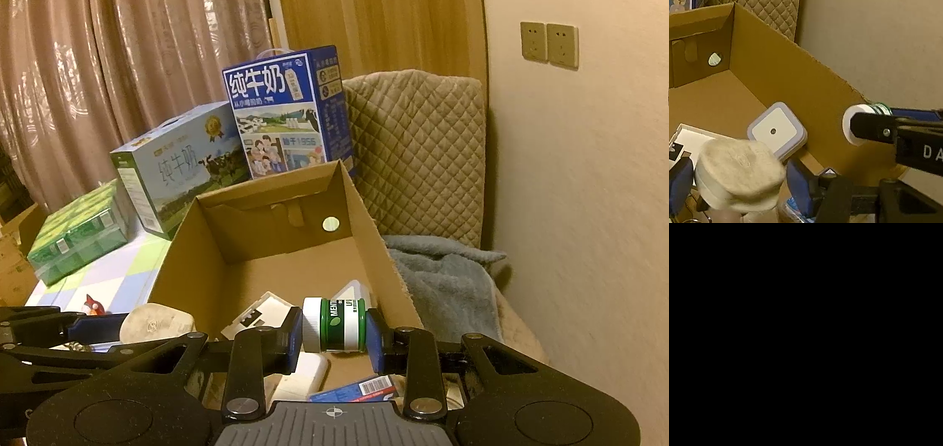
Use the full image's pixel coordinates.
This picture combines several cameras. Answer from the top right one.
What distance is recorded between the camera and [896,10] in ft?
2.338

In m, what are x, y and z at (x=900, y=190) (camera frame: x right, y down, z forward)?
(0.035, 0.028, 0.095)

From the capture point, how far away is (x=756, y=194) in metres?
0.135

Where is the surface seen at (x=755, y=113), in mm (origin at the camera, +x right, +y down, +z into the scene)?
(-76, 3, 419)

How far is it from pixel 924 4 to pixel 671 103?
2.084ft

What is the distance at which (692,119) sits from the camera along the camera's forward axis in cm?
37.8

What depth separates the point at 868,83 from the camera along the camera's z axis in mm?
871

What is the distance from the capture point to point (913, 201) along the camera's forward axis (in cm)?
8.9

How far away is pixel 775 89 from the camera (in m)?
0.398

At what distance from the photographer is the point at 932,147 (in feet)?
0.402

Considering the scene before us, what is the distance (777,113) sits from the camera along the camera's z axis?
0.353m

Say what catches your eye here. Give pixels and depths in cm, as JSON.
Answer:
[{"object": "half-filled cardboard box", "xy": [673, 81], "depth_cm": 40.1}]

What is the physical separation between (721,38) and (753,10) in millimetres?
374

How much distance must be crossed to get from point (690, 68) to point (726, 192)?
33.1 cm

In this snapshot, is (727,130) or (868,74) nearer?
(727,130)

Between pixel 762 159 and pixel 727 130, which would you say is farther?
pixel 727 130

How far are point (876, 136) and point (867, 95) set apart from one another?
72.2 cm

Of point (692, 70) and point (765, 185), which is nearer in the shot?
point (765, 185)
